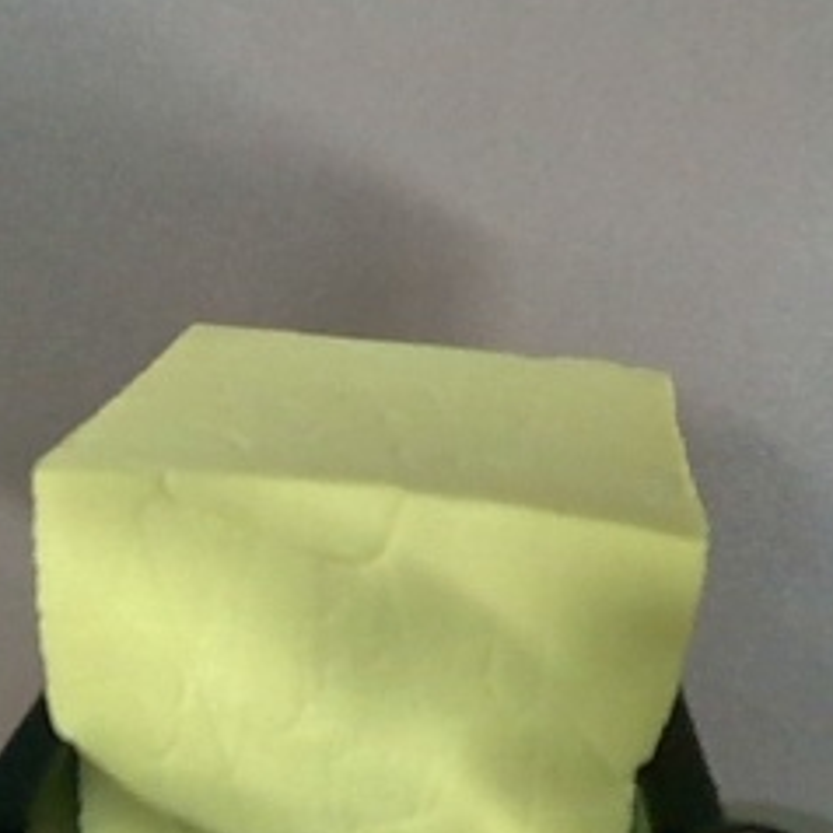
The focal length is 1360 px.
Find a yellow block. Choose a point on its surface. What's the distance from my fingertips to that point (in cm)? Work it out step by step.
Where the fingertips would meet: at (366, 769), depth ≈ 16.4 cm
Yellow block: at (365, 589), depth ≈ 12.7 cm
Ahead = object depth − fingertip depth = 12.7 − 16.4 = -3.7 cm
Right of the fingertips ≈ 0.2 cm
Down from the fingertips ≈ -3.1 cm
Distance = √(ahead² + right² + down²) = √((-3.7)² + 0.2² + (-3.1)²) = 4.8 cm
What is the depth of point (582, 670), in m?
0.127
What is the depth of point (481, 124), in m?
0.230
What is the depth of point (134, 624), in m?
0.129
